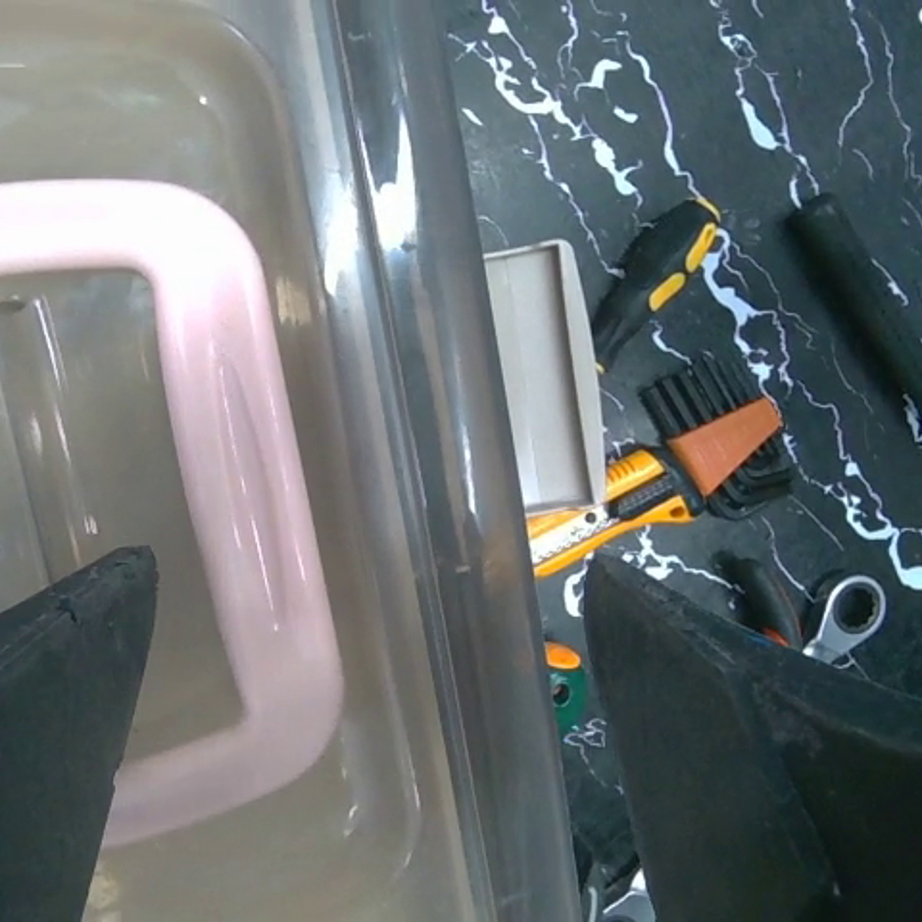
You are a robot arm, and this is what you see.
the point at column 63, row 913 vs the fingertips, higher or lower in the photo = lower
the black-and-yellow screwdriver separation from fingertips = 26.1 cm
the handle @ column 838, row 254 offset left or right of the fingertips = 21.0 cm right
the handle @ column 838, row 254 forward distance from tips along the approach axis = 23.1 cm
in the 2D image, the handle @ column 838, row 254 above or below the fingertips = above
